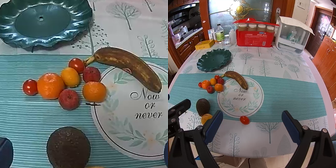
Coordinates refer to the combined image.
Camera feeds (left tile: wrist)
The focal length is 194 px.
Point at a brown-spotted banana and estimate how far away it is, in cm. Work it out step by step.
Position in the image: (128, 67)
Edge pixels: (93, 53), (159, 78)
Size in pixels = √((159 − 93)² + (78 − 53)²) = 71 px
Physical size ≈ 13.5 cm
Distance = focal length × physical size ÷ size in pixels = 194 × 13.5 ÷ 71 = 36.9 cm
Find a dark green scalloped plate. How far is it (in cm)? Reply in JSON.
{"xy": [42, 19], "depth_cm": 44.6}
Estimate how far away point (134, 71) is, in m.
0.353
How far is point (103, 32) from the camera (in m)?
0.440
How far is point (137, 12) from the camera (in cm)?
49.8
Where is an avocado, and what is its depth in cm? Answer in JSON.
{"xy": [67, 152], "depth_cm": 23.8}
